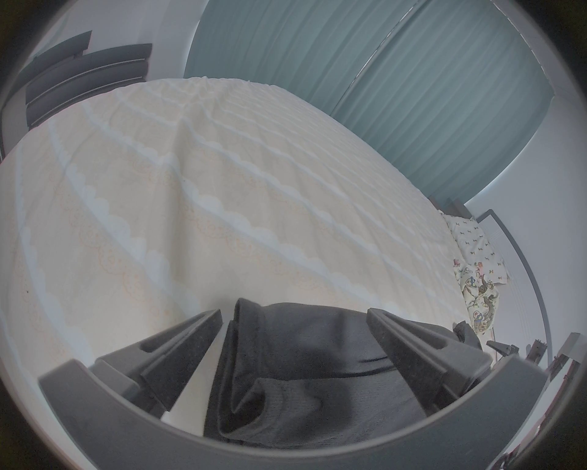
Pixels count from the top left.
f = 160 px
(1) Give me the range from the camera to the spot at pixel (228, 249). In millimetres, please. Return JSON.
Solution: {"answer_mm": 118}
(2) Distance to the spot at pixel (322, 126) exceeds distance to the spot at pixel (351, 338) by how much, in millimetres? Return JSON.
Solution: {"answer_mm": 423}
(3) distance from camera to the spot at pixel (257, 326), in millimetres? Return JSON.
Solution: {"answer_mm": 85}
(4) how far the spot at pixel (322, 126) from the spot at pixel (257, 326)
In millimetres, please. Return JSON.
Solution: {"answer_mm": 660}
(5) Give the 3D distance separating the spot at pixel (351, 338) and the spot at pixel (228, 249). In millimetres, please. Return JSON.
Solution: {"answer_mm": 118}
